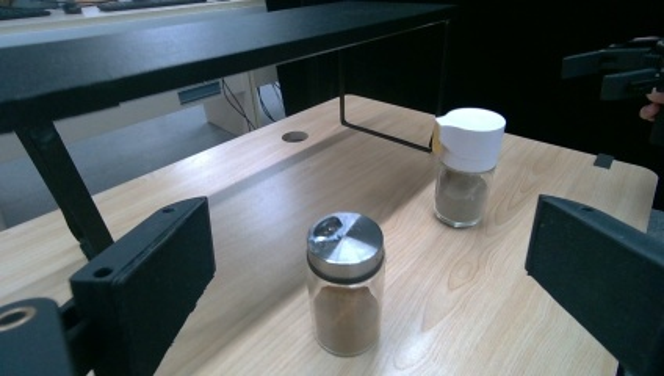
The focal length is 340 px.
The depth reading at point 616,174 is 59 centimeters.
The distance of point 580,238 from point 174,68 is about 28 centimeters.
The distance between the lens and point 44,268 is 47 centimeters.
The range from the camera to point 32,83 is 23 centimeters.
